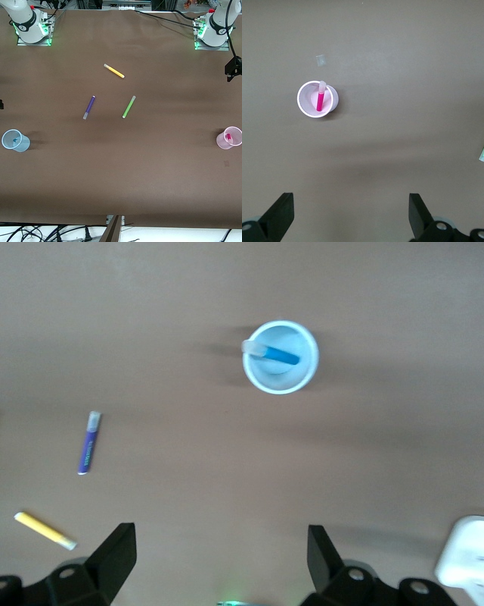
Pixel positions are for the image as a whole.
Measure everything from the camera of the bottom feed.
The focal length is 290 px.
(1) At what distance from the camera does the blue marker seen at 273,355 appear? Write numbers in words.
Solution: Three hundred eighty-three millimetres
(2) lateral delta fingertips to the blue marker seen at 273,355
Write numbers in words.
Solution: Right: fifty-two millimetres
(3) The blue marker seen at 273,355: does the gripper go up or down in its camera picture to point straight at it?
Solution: Up
